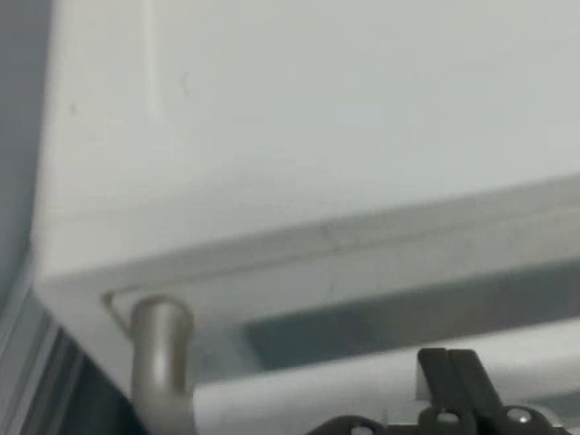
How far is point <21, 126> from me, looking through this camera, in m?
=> 0.765 metres
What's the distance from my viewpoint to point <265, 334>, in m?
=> 0.297 metres
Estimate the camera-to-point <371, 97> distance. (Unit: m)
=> 0.284 metres
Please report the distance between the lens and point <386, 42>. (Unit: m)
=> 0.298 metres
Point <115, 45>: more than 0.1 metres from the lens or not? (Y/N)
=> Y
